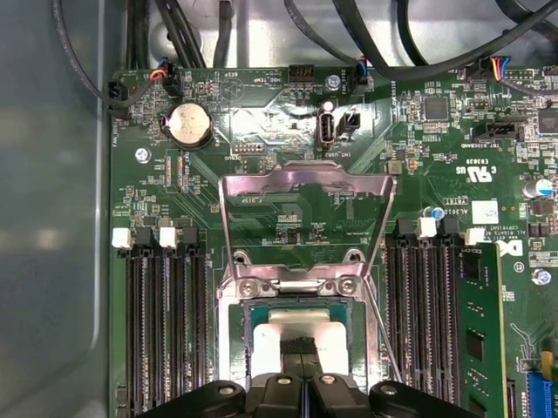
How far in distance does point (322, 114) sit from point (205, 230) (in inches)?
3.06

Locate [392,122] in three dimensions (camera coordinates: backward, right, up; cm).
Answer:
(-17.3, 5.8, 4.5)

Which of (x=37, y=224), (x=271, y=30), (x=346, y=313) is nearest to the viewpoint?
(x=37, y=224)

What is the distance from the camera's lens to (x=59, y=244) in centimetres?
13.2

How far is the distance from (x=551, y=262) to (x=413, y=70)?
0.383 ft

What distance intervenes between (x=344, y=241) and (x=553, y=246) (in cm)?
10.5

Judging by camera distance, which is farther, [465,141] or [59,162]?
[465,141]

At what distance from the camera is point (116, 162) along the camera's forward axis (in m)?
0.17

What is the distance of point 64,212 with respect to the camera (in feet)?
0.45

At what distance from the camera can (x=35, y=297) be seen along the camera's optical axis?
0.386ft

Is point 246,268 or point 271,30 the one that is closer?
point 246,268

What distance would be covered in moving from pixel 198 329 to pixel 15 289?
0.08 m

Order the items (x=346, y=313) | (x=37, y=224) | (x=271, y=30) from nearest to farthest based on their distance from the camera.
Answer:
(x=37, y=224), (x=346, y=313), (x=271, y=30)

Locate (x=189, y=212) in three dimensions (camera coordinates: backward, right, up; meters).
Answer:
(-0.168, -0.043, 0.000)

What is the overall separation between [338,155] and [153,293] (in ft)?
0.36

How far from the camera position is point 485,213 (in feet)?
0.56

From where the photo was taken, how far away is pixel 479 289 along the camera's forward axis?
147 mm

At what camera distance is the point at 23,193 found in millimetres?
113

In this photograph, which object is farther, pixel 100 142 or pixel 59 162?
pixel 100 142

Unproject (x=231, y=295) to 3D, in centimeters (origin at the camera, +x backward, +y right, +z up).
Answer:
(-16.4, -2.2, -3.9)

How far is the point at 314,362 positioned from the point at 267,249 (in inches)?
2.24

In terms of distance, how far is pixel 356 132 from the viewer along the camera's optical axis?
0.17 m

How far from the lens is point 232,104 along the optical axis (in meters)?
0.17
